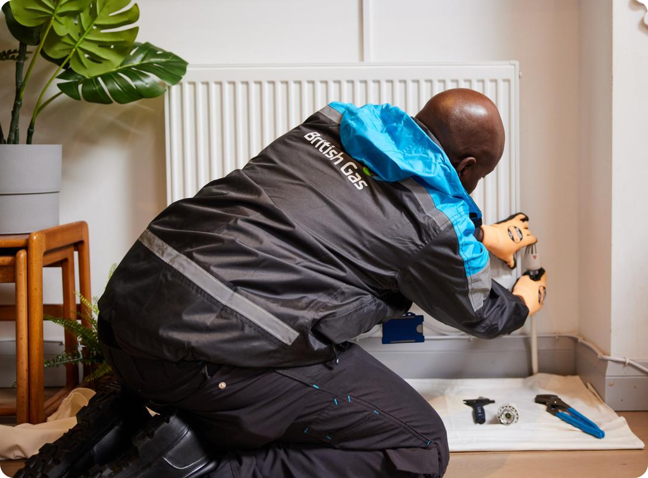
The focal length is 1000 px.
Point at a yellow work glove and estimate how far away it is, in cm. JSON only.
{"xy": [508, 238], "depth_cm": 246.8}
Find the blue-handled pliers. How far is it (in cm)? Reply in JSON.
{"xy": [569, 414], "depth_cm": 235.7}
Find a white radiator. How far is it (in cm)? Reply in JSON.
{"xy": [297, 93], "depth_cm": 253.5}
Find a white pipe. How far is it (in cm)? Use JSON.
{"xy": [534, 346], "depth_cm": 260.1}
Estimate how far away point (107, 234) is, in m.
2.678
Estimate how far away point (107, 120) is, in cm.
265.3
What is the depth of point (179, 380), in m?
1.840
